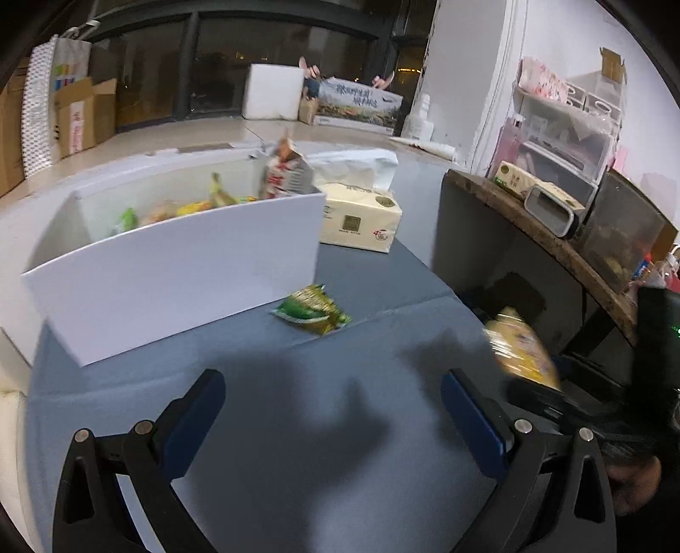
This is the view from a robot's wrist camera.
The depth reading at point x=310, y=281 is 29.8 cm.
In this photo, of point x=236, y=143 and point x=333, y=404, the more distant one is point x=236, y=143.
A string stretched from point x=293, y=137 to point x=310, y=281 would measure 31.1 cm.
